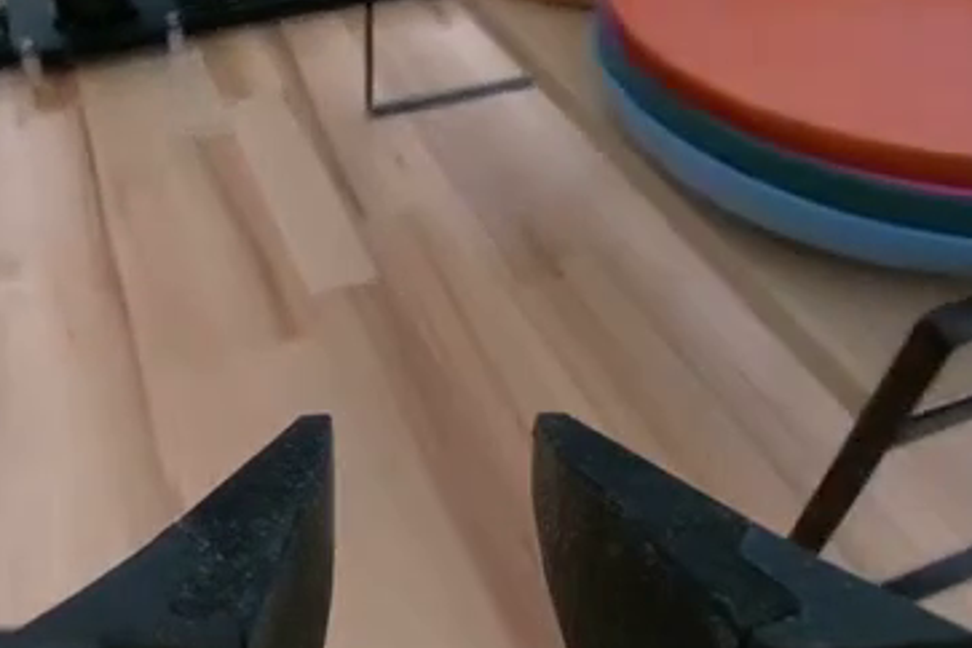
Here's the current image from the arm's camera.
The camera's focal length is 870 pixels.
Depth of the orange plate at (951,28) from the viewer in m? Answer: 0.294 meters
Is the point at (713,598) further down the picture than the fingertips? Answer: yes
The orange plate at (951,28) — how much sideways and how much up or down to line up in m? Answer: right by 0.190 meters; up by 0.039 meters
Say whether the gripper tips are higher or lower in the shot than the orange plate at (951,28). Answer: lower
